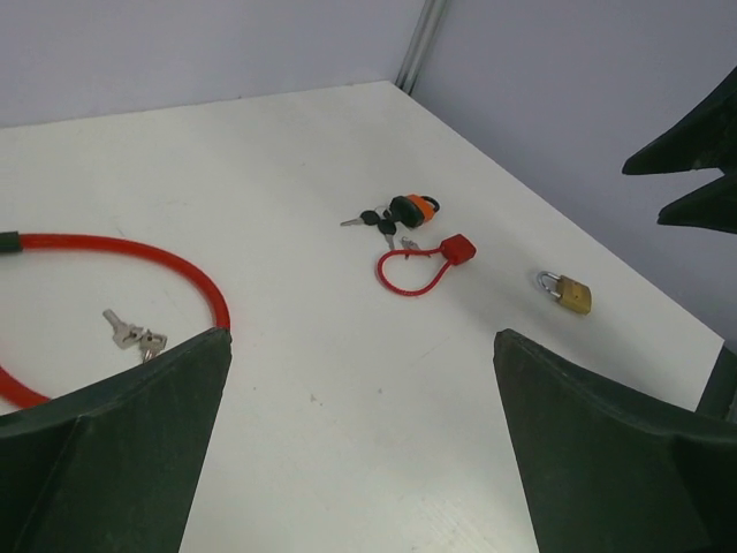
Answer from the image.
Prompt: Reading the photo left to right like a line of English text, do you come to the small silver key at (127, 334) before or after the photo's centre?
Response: before

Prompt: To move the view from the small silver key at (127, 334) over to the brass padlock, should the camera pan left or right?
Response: right

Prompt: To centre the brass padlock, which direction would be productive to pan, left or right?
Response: right

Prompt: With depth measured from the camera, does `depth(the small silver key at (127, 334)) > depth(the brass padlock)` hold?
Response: no

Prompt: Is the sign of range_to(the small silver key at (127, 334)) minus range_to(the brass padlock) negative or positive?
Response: negative

